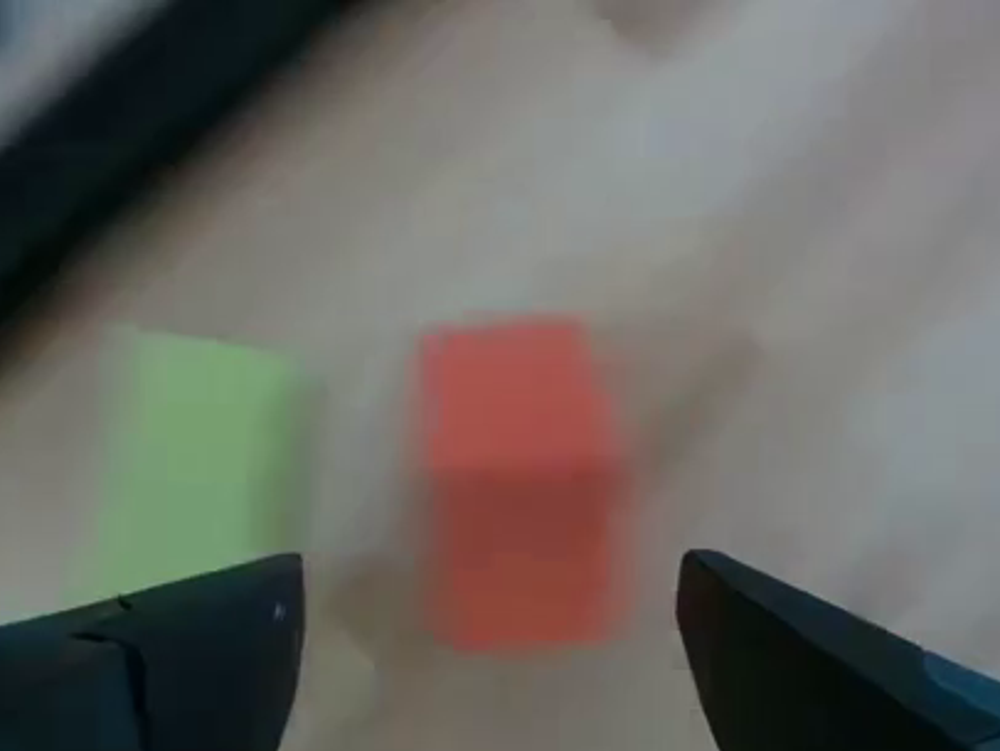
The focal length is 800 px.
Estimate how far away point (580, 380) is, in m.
0.139
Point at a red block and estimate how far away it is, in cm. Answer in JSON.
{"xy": [518, 481], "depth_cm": 13.1}
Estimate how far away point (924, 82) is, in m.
0.151
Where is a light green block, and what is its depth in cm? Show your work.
Position in the image: (200, 469)
Edge pixels: (106, 462), (280, 496)
Size in the image = √((280 - 106)² + (496 - 462)²) = 177 px
Real size ≈ 3.2 cm
Depth = focal length × real size / size in the image = 800 × 3.2 / 177 = 14.5 cm
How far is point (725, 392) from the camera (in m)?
0.144
